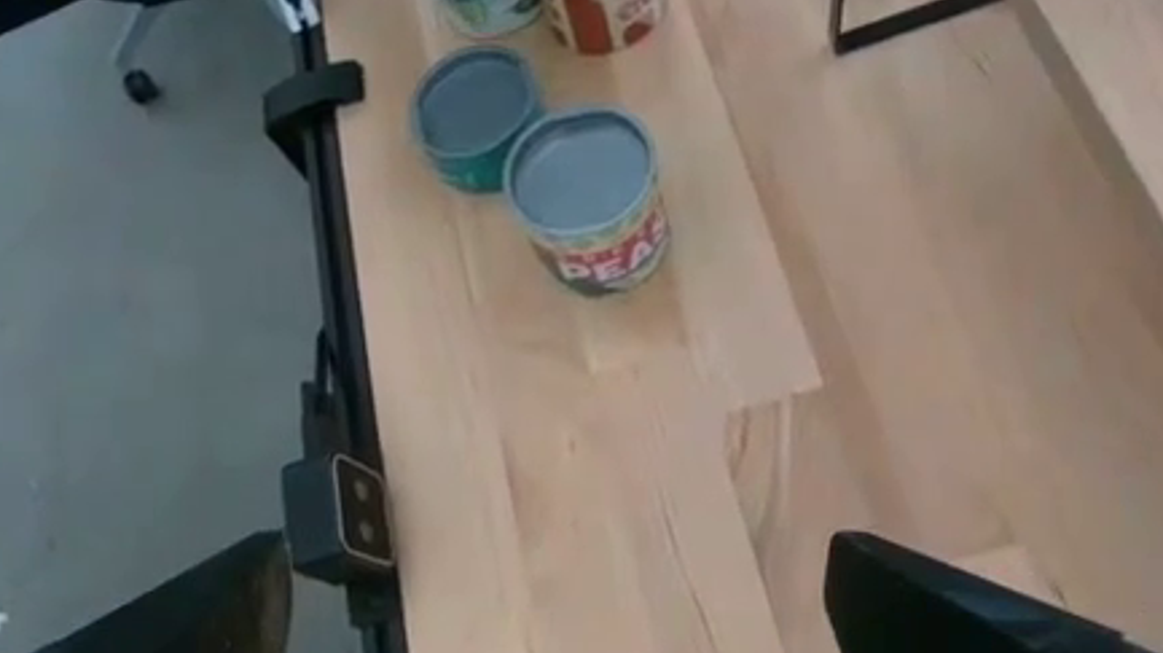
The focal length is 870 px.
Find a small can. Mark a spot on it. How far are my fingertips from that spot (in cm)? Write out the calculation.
Where the fingertips would meet: at (575, 565), depth ≈ 10.9 cm
Small can: at (584, 162), depth ≈ 36.4 cm
Ahead = object depth - fingertip depth = 36.4 - 10.9 = 25.5 cm
Right of the fingertips ≈ 2.9 cm
Down from the fingertips ≈ -12.5 cm
Straight-line distance = sqrt(ahead^2 + right^2 + down^2) = sqrt(25.5^2 + 2.9^2 + (-12.5)^2) = 28.5 cm
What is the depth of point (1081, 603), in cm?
30.2
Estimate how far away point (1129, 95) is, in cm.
20.8
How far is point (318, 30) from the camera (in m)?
0.51
